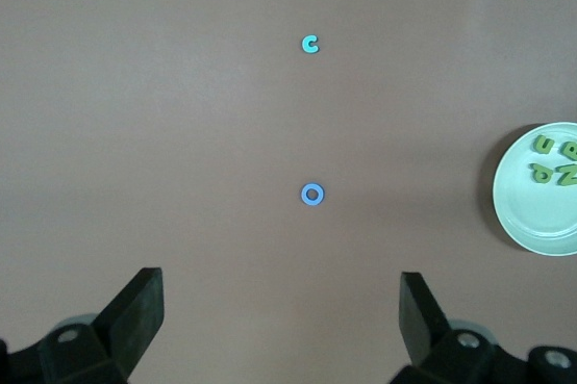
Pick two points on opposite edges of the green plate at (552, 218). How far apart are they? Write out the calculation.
Actual span ≈ 19.8 cm
Edges: (560, 123), (560, 255)
Apparent span = 255 - 123 = 132 px
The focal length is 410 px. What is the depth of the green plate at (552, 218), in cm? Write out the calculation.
Depth = focal length · actual span / apparent span = 410 · 19.8 / 132 = 61.5 cm
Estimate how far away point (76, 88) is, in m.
0.60
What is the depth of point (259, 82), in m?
0.60
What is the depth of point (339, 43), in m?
0.59
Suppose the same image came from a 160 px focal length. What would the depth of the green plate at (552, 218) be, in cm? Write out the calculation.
Depth = focal length · actual span / apparent span = 160 · 19.8 / 132 = 24.0 cm
